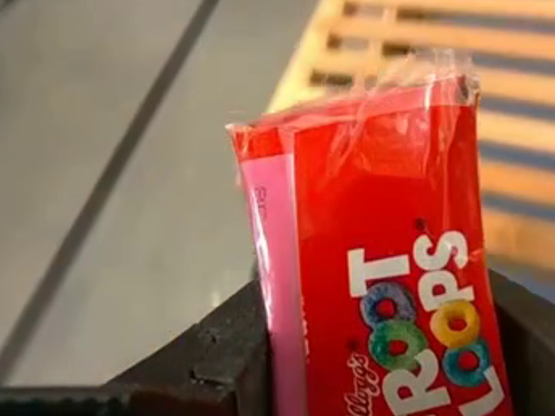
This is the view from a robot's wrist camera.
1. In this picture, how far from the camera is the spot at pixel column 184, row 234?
159 cm
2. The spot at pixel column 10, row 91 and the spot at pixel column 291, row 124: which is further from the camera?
the spot at pixel column 10, row 91
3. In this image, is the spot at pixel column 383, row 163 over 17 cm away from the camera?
no
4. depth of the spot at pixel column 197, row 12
202 cm
